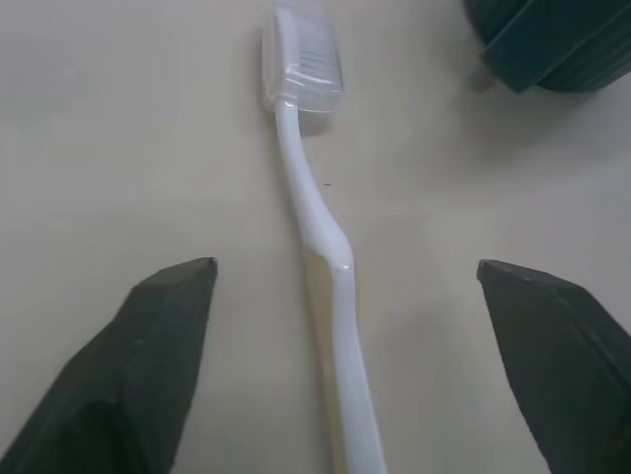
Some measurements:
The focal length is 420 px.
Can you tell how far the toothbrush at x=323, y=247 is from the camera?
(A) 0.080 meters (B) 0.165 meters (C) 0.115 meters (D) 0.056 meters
(C)
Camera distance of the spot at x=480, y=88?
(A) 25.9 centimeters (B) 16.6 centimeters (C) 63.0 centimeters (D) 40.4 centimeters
(B)
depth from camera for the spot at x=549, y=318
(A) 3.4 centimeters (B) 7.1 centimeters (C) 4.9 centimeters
(B)
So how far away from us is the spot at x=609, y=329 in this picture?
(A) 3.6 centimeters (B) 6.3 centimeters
(B)
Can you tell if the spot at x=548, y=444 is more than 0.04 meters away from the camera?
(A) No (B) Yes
(B)
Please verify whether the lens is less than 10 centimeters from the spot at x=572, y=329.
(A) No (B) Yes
(B)
